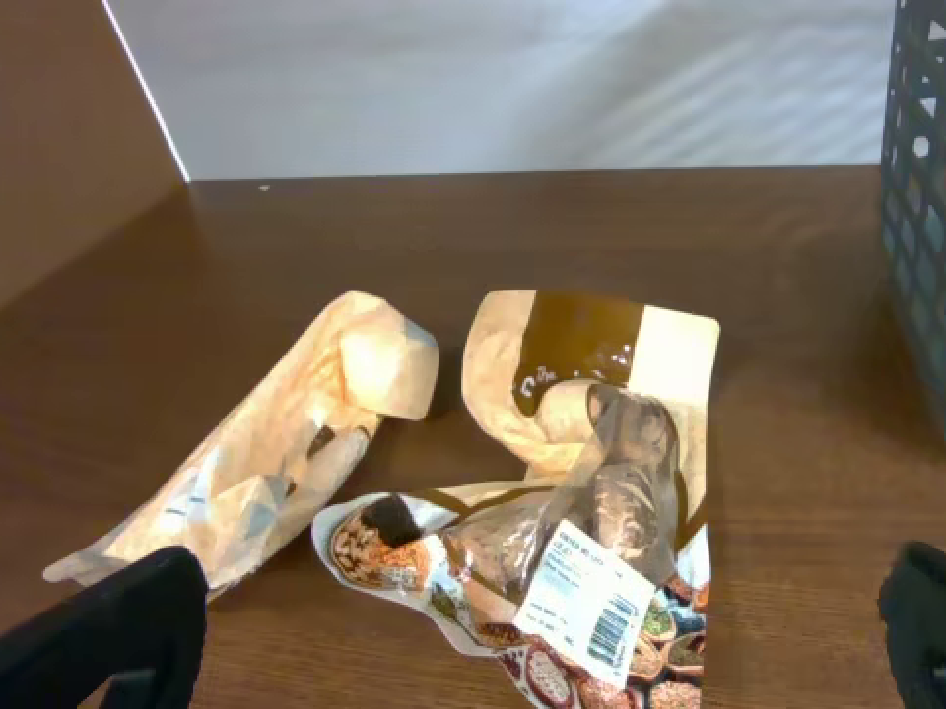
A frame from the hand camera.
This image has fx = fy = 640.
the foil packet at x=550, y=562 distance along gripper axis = 0.095 m.
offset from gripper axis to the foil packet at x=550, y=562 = 0.005 m left, 0.088 m down.
